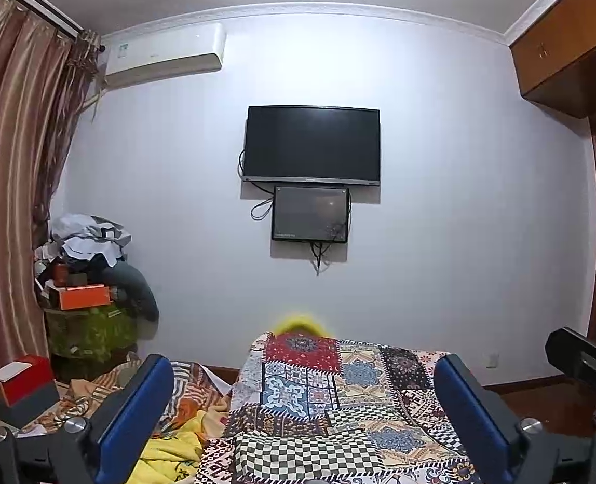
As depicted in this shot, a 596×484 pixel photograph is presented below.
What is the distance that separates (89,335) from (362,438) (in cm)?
144.0

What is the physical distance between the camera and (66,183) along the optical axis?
1.81m

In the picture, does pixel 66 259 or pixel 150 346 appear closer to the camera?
pixel 66 259

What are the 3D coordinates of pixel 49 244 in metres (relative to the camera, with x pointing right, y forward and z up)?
(-1.522, 1.518, 0.023)

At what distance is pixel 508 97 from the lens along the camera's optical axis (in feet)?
5.51

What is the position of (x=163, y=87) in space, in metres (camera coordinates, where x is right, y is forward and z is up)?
(-0.873, 1.786, 1.026)

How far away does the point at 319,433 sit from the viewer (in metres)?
0.62

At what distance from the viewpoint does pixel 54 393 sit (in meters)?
0.84

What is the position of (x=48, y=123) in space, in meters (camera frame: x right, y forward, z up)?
(-1.624, 1.501, 0.816)

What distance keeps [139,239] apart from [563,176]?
288.9 centimetres

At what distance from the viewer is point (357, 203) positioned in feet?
5.65

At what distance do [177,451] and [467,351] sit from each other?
70.24 inches

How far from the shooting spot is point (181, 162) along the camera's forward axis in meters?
1.77

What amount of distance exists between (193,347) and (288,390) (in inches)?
46.54

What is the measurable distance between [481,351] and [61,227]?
2.65m

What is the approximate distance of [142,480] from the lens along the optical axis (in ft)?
1.35

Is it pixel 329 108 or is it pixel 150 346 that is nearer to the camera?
pixel 329 108

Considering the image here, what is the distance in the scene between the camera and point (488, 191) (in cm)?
168.5

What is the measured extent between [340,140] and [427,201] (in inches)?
23.32

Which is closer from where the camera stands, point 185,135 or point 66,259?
point 66,259

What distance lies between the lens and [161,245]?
5.821ft
